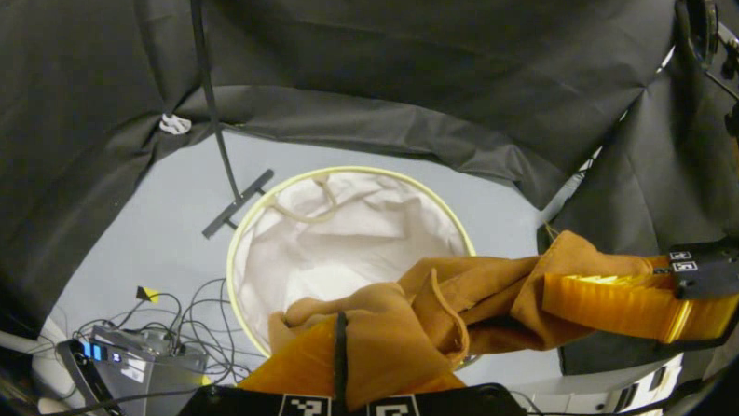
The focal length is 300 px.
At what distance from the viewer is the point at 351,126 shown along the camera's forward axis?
1.081m

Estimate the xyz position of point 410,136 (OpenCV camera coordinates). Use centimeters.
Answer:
(15.5, -30.2, 110.0)

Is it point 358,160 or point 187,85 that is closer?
point 187,85

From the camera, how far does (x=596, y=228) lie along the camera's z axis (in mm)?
899

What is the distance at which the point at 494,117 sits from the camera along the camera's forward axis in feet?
3.188

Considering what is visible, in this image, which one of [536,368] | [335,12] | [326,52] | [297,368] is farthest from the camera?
[536,368]

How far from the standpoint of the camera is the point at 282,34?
712 millimetres

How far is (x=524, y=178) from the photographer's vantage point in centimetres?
117.9

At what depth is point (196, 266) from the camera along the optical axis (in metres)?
0.899

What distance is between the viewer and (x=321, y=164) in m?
1.147

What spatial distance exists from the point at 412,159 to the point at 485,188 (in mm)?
342

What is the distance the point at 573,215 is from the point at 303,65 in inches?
47.14

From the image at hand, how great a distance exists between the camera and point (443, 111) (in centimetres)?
99.6

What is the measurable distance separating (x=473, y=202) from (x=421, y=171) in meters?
0.259

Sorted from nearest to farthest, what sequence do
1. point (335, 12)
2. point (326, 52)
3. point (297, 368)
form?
point (297, 368) < point (335, 12) < point (326, 52)

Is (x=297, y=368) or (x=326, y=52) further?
(x=326, y=52)

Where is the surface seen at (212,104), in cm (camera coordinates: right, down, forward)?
(-32.6, -23.9, 52.8)

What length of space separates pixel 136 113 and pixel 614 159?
66.35 inches

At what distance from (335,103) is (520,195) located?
907 millimetres

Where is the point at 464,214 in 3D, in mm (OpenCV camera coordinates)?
(373, 31, 1146)

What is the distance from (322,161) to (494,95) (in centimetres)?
69.5

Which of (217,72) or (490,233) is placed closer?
(217,72)

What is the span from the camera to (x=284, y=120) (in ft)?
3.586
